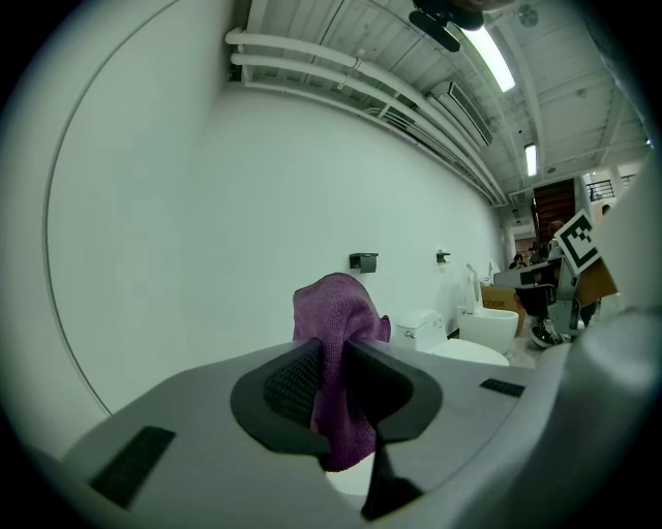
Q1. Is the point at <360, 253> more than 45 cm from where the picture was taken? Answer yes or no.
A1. yes

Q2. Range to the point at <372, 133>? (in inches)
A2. 51 in.

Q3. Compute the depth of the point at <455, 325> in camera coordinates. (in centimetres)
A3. 169 cm.

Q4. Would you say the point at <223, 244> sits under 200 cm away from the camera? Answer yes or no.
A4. yes

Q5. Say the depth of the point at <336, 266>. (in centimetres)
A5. 105 cm or so.

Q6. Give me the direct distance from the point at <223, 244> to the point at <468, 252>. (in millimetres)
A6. Best guess: 2962 mm.

